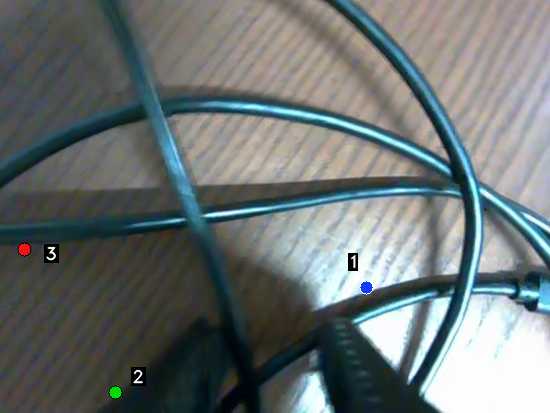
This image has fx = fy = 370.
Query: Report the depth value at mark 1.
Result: roughly 10.7 cm
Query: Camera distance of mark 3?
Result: roughly 9.5 cm
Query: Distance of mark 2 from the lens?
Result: roughly 9.4 cm
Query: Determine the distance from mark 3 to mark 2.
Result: roughly 4.3 cm
